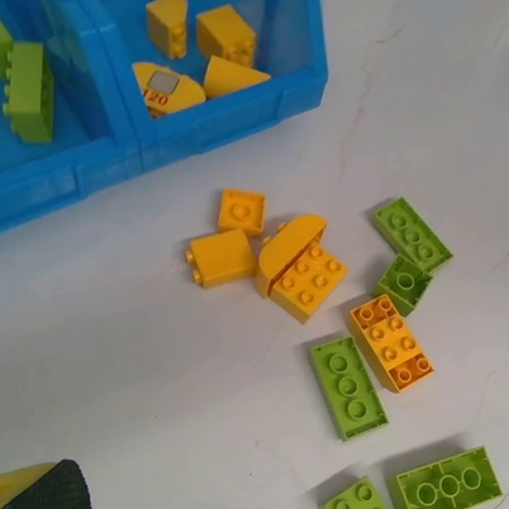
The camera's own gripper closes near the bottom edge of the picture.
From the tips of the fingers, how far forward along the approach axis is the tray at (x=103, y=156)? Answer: 0.244 meters along the approach axis.
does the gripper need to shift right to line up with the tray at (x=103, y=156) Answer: no
